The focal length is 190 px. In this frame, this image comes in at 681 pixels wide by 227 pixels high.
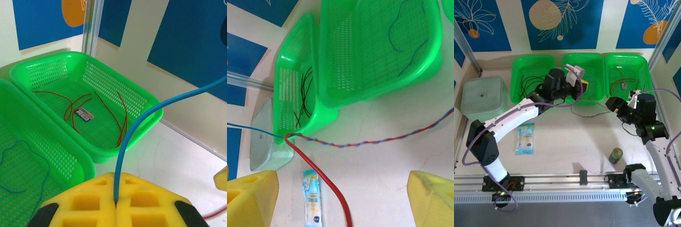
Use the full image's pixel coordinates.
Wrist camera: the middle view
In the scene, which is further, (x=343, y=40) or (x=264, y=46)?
(x=264, y=46)

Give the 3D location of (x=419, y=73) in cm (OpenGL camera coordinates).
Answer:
(10.1, 5.1, -23.7)

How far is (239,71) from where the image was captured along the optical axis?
2.788ft

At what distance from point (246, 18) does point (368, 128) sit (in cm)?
52.4

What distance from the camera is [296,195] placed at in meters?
0.61

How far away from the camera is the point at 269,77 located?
914mm

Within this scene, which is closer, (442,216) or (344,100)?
(442,216)

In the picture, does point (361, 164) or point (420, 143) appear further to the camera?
point (361, 164)

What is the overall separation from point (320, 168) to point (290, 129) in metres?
0.17

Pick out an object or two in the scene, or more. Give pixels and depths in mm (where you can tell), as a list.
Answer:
- twisted red-and-blue length (379, 141): 383 mm
- red cable (327, 181)

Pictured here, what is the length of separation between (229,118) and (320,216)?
23.74 inches

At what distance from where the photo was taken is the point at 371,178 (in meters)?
0.38

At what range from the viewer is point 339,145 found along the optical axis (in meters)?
0.48

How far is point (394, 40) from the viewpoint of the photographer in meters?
0.39

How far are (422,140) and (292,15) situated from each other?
0.54 meters

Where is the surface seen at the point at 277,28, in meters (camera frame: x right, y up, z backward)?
(-0.217, 0.292, -0.635)

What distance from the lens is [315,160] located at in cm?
55.9

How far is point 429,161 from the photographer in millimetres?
298
